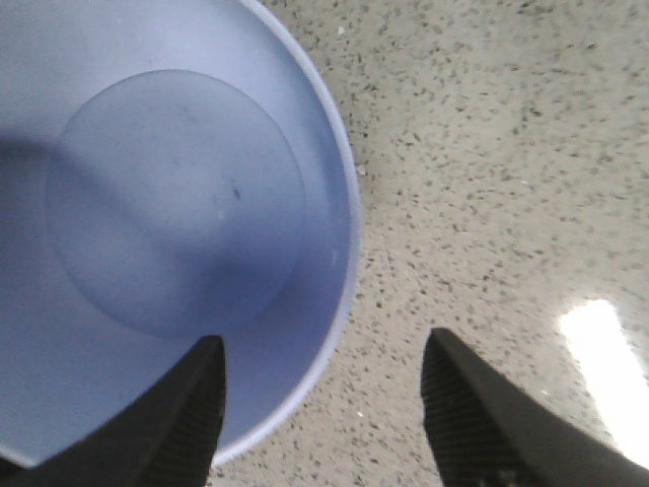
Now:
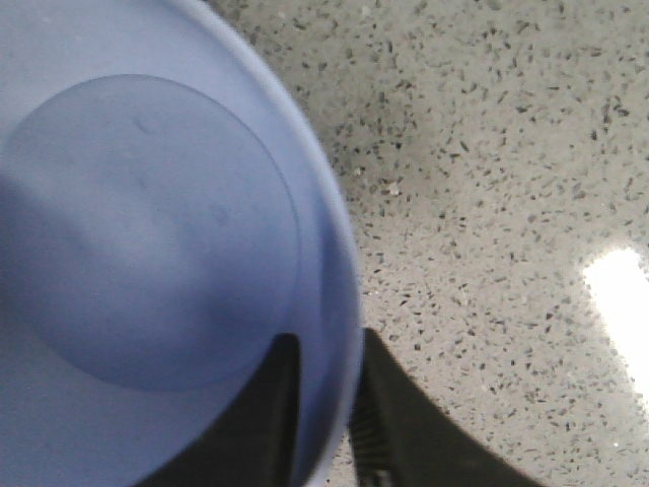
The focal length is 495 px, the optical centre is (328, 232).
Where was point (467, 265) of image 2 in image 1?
[420, 234]
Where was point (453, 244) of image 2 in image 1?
[409, 216]
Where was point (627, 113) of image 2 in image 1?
[539, 114]
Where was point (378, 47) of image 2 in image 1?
[350, 58]
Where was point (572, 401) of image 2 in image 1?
[507, 352]
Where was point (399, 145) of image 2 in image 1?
[365, 135]
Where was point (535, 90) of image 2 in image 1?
[470, 95]
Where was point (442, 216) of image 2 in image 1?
[399, 193]
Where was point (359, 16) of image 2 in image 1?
[336, 34]
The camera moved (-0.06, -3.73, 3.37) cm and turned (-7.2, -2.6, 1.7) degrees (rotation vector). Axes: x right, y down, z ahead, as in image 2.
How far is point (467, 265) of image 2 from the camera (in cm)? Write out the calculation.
Match in image 1: (420, 234)
Lens distortion: small
Without the rotation = (420, 234) rotated by (7.2, 2.6, -1.7) degrees = (443, 168)
Parallax in y = 168 - 265 = -97 px
Pixels from centre = 168 - 232 = -64 px
Depth = (focal length * move down - pixels from centre * move ahead) / parallax = (495 * (-3.73) - (-64) * 3.37) / (-97) = (-1846.35 - (-215.68)) / (-97) = -1630.67 / (-97) = 16.8 cm
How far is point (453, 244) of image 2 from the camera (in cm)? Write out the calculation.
Match in image 1: (409, 216)
Lens distortion: small
Without the rotation = (409, 216) rotated by (7.2, 2.6, -1.7) degrees = (432, 150)
Parallax in y = 150 - 244 = -94 px
Pixels from centre = 150 - 232 = -82 px
Depth = (focal length * move down - pixels from centre * move ahead) / parallax = (495 * (-3.73) - (-82) * 3.37) / (-94) = (-1846.35 - (-276.34)) / (-94) = -1570.01 / (-94) = 16.7 cm
